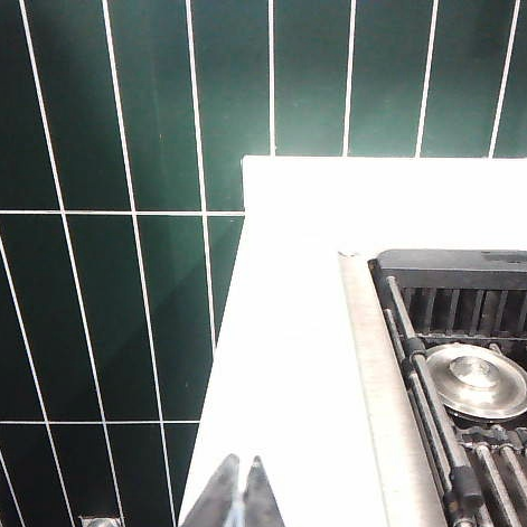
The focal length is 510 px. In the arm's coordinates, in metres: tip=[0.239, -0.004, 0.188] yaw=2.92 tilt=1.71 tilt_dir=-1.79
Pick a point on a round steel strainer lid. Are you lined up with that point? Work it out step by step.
Round steel strainer lid: pixel (481, 385)
Spot straight below the gripper: below the picture
Gap right in the picture: about 0.141 m
Gap up in the picture: about 0.242 m
Picture right, in the arm's axes = (cos(yaw), sin(yaw)) = (cos(2.92), sin(2.92)) = (-0.976, 0.220)
Picture up, in the arm's axes = (-sin(yaw), cos(yaw)) = (-0.220, -0.976)
Move = gap right * picture right + gap up * picture up = 0.141 * (-0.976, 0.220) + 0.242 * (-0.220, -0.976) = (-0.191, -0.205) m
Target = tip + move = (0.239, -0.004) + (-0.191, -0.205) = (0.048, -0.209) m
Length of the move = sqrt((-0.191)^2 + (-0.205)^2) = 0.280 m
Lined up (within 0.02 m)? 0.280 >= 0.02, so no
